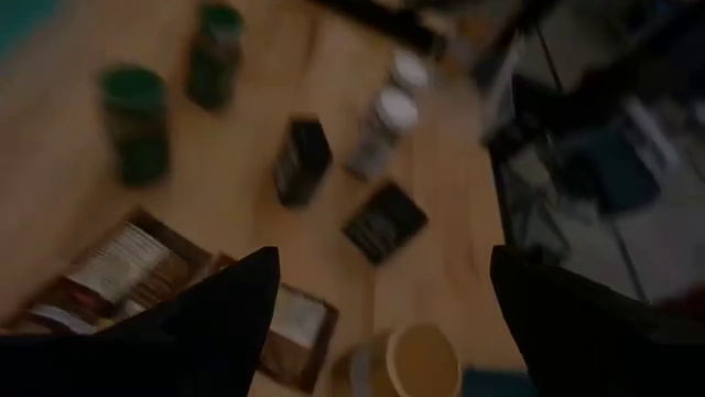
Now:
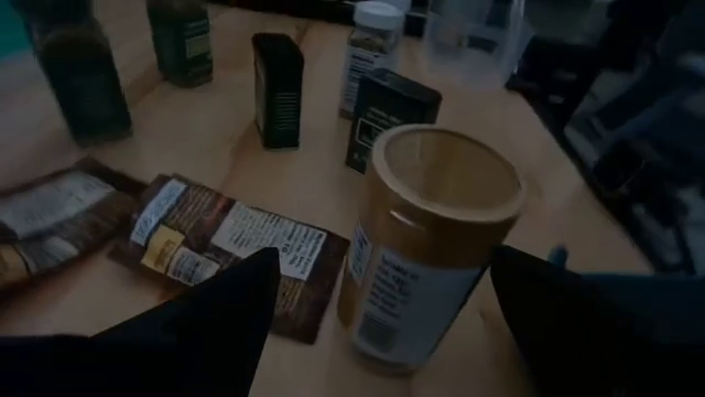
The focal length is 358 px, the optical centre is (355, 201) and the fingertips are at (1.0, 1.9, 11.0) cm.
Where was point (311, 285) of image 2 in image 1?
[312, 351]
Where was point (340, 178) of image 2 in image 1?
[337, 244]
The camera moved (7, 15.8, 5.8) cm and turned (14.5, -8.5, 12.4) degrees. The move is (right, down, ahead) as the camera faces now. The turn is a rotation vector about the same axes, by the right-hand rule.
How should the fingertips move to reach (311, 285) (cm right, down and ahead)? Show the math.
In image 1: (312, 351)
Lens distortion: small
Corrected for the turn = (312, 351) rotated by (-14.5, 8.5, -12.4) degrees = (412, 473)
Shift in y = 473 - 285 = 188 px
Pixels from centre = 473 - 201 = 272 px
Depth = (focal length · move down - pixels from centre · move ahead) / shift = (358 · 15.8 - 272 · 5.8) / 188 = (5656.4 - 1577.6) / 188 = 4078.8 / 188 = 21.7 cm
Right of the camera = (x - centre x) · depth / focal length = (311 - 355) · 21.7 / 358 = -2.7 cm
Down from the camera = (y - centre y) · depth / focal length = (285 - 201) · 21.7 / 358 = 5.1 cm
From the fingertips = (right, down, depth) - fingertips = (-2.7, 5.1, 21.7) - (1.0, 1.9, 11.0) = (-3.7, 3.2, 10.7) cm
Between the fingers? no
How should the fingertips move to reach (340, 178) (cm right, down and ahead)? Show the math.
In image 1: (337, 244)
Lens distortion: small
Corrected for the turn = (337, 244) rotated by (-14.5, 8.5, -12.4) degrees = (411, 338)
Shift in y = 338 - 178 = 160 px
Pixels from centre = 338 - 201 = 137 px
Depth = (focal length · move down - pixels from centre · move ahead) / shift = (358 · 15.8 - 137 · 5.8) / 160 = (5656.4 - 794.6) / 160 = 4861.8 / 160 = 30.4 cm
Right of the camera = (x - centre x) · depth / focal length = (340 - 355) · 30.4 / 358 = -1.3 cm
Down from the camera = (y - centre y) · depth / focal length = (178 - 201) · 30.4 / 358 = -2.0 cm
From the fingertips = (right, down, depth) - fingertips = (-1.3, -2.0, 30.4) - (1.0, 1.9, 11.0) = (-2.3, -3.9, 19.4) cm
Between the fingers? no
